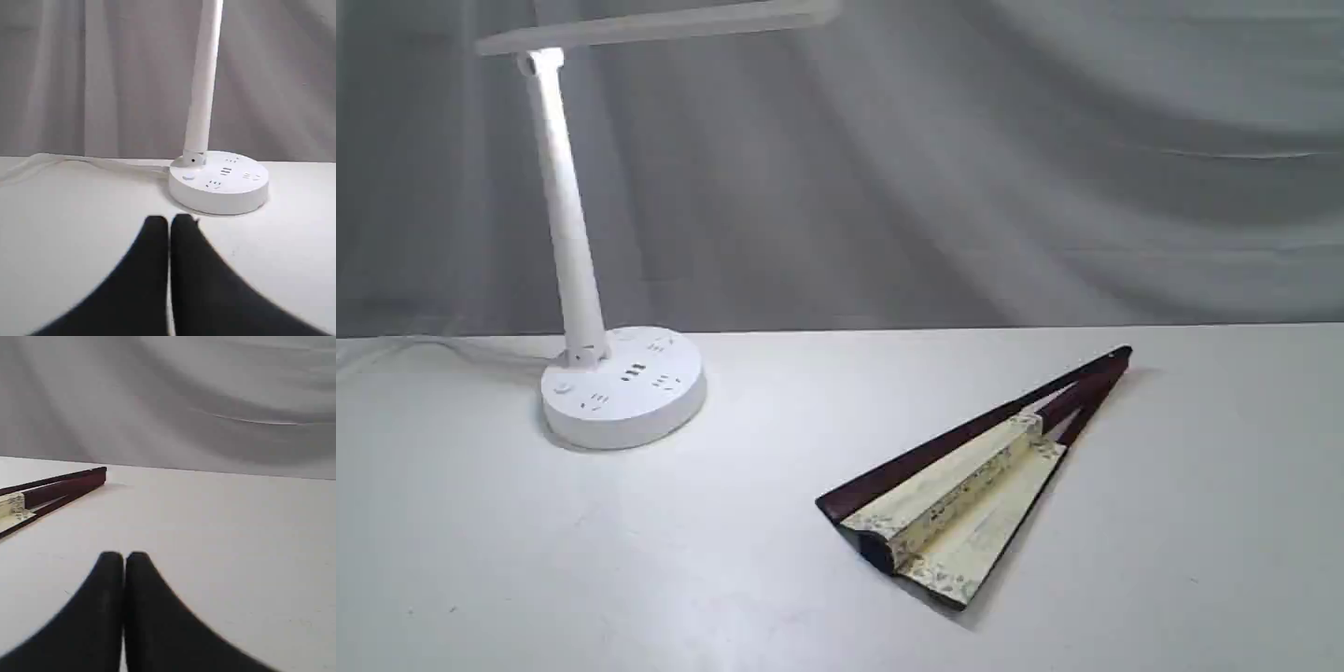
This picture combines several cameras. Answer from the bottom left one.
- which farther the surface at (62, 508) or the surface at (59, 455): surface at (59, 455)
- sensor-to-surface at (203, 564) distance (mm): 466
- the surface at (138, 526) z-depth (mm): 517
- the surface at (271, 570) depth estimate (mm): 476
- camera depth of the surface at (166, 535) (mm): 506
